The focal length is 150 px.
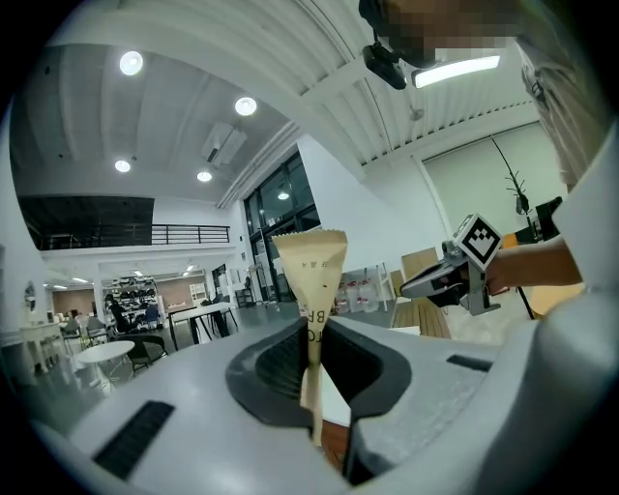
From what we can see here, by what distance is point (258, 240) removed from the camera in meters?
5.567

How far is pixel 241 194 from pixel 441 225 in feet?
21.119

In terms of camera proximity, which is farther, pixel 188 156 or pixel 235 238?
pixel 235 238

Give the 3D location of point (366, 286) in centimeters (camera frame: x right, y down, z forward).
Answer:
(92.4, 67.8, 228.8)

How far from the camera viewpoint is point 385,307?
2004 mm

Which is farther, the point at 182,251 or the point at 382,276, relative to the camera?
the point at 182,251

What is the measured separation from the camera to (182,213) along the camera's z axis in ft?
15.732

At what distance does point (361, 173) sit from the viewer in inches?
100.10

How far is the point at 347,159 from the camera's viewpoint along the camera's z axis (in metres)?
2.053

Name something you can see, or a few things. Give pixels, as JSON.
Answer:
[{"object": "tan packet", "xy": [311, 267]}]

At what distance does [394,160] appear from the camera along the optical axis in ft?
7.643

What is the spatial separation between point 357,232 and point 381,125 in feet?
6.438

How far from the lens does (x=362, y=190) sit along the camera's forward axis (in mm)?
2789

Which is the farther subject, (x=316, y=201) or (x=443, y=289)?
(x=316, y=201)

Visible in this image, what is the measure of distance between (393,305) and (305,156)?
399.9 cm

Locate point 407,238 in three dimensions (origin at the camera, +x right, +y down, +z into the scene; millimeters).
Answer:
(1761, -138, 2359)

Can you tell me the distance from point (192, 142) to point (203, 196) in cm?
255.2

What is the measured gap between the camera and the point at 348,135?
1.789 m
